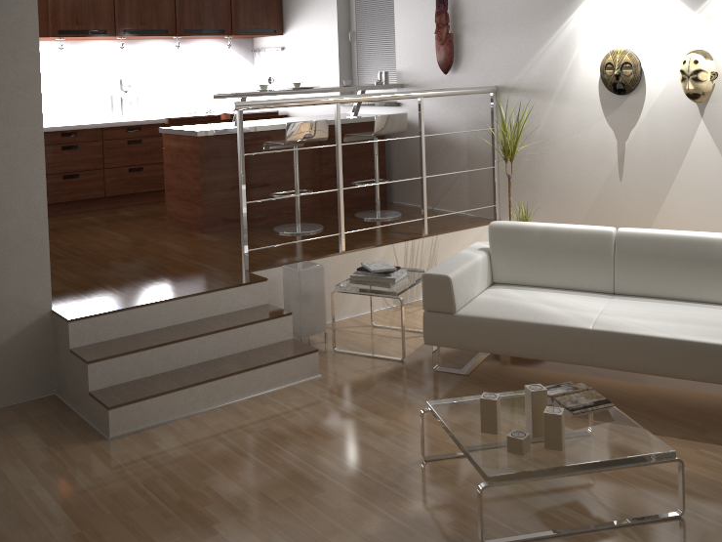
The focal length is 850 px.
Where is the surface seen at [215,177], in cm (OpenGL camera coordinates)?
(-112, 71, -655)

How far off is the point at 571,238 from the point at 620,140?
1.19 m

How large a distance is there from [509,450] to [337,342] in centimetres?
220

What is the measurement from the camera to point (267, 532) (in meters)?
3.38

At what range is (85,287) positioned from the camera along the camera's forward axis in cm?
509

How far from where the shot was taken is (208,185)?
6.53 metres

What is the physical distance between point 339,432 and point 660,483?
140 centimetres

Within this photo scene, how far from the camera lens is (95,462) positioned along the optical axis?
156 inches

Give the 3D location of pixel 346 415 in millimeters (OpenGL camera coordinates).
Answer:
(-72, -684, -4387)

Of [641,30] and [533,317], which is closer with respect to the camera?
[533,317]

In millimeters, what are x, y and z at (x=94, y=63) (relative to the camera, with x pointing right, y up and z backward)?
(-2620, 1994, -8089)

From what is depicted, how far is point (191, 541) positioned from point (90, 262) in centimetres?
287

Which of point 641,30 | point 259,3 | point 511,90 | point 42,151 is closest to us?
point 42,151

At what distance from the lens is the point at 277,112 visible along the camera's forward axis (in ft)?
29.0

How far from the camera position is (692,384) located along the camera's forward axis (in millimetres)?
4665

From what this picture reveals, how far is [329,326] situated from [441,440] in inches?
71.4

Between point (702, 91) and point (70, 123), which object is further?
point (70, 123)

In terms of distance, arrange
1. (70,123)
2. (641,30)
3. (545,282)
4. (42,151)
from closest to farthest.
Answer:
(42,151) < (545,282) < (641,30) < (70,123)

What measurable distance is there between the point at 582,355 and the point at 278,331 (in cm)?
166

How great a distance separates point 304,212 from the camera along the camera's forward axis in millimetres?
7137

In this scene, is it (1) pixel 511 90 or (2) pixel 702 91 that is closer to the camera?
(2) pixel 702 91

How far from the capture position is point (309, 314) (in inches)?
210

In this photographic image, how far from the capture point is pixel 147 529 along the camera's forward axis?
3.42m
